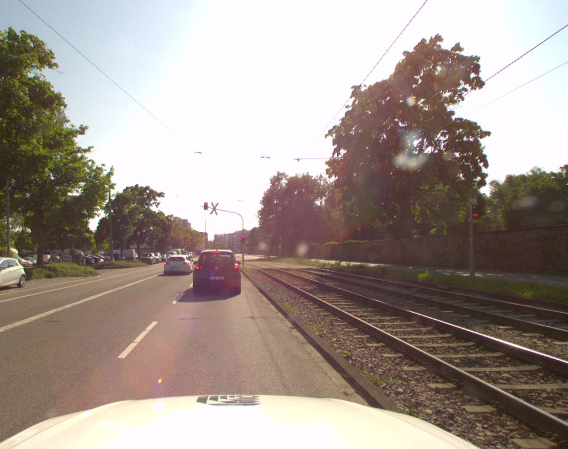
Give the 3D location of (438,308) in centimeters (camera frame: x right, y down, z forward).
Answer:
(395, 222, 1073)

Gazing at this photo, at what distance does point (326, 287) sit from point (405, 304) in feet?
17.1

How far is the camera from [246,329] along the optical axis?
726 cm

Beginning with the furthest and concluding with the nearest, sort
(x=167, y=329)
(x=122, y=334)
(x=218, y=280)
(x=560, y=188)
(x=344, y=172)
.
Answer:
(x=560, y=188), (x=344, y=172), (x=218, y=280), (x=167, y=329), (x=122, y=334)

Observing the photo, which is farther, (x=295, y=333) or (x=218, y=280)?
(x=218, y=280)

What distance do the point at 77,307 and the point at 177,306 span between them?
280 centimetres

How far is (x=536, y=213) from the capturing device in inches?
3103

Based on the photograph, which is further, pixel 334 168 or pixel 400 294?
pixel 334 168

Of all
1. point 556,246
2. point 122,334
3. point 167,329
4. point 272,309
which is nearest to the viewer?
point 122,334

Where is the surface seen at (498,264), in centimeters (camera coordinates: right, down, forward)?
(1073, 211, 2158)

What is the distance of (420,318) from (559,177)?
82566 millimetres

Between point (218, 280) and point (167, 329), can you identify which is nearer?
point (167, 329)

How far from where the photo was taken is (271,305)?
427 inches

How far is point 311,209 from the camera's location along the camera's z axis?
2998 inches

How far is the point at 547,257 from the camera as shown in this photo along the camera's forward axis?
18.7 m

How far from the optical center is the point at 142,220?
58.2m

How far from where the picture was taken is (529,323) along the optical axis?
8.05 meters

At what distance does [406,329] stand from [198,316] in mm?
4446

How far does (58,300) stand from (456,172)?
1130 inches

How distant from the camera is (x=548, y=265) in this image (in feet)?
61.1

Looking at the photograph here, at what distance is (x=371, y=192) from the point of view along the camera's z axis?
29.0 metres

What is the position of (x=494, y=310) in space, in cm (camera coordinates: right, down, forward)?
(509, 216, 1032)

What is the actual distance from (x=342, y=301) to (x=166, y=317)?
576 centimetres
